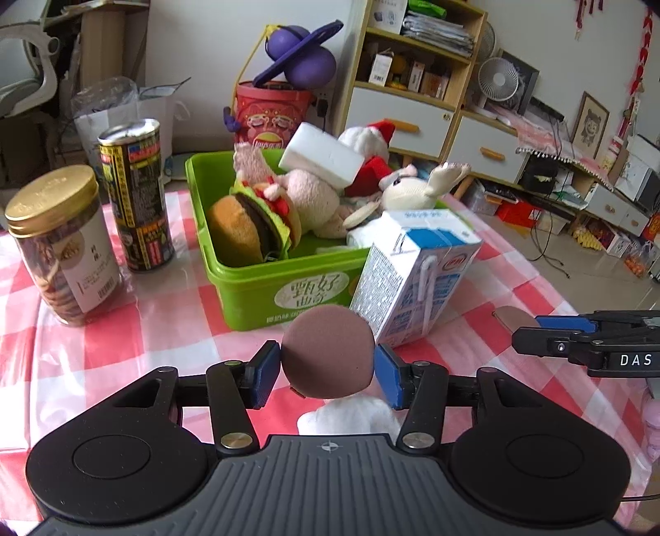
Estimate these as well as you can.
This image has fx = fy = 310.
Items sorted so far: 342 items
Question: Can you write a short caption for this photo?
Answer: A black gripper holds a round brownish object in front of a green bin of plush toys on a checked tablecloth.

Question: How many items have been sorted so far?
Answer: So far, 342 items have been sorted.

Question: Find the distance between the plush burger at x=251, y=226 and the camera.
Answer: The camera is 22 centimetres from the plush burger at x=251, y=226.

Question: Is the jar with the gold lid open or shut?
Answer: Shut

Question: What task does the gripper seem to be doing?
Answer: It seems to be picking up or placing a round, brownish-pink object near a green bin of soft toys.

Question: Need depth of the white block at x=326, y=154 from the camera.
Answer: The depth is 26 centimetres.

